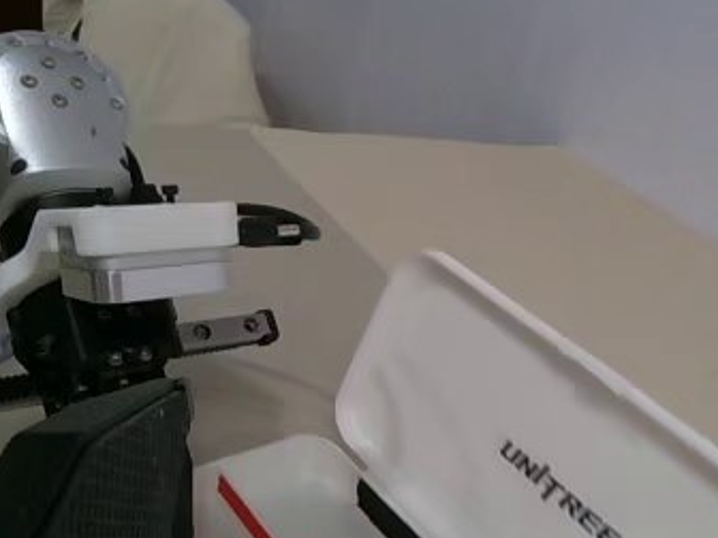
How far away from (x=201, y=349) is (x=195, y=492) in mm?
63

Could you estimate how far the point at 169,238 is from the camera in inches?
9.96

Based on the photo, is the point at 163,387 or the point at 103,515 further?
the point at 163,387

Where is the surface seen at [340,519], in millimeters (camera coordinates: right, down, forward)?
(-8, 107, 353)

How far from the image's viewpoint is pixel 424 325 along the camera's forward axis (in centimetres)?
33.6

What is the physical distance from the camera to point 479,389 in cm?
31.5

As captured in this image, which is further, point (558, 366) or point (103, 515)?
point (558, 366)

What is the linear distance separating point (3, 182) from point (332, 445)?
6.87 inches

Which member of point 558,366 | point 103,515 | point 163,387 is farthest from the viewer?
point 558,366

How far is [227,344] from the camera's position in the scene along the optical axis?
1.113ft

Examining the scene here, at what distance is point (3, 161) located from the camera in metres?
0.307

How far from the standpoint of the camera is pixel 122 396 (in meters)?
0.096

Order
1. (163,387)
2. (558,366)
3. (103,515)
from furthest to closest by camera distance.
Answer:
(558,366) > (163,387) > (103,515)

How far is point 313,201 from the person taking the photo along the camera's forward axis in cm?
67.5

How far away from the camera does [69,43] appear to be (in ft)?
1.086

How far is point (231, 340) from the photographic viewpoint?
0.339 metres

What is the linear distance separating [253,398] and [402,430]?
9.9cm

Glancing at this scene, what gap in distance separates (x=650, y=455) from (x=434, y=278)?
110 mm

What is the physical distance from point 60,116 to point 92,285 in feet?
0.295

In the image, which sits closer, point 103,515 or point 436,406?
point 103,515

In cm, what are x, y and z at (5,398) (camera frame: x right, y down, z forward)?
(-13.0, 4.8, 31.5)

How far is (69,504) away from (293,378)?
0.366 metres

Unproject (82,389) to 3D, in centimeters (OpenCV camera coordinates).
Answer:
(-9.2, 4.1, 28.4)
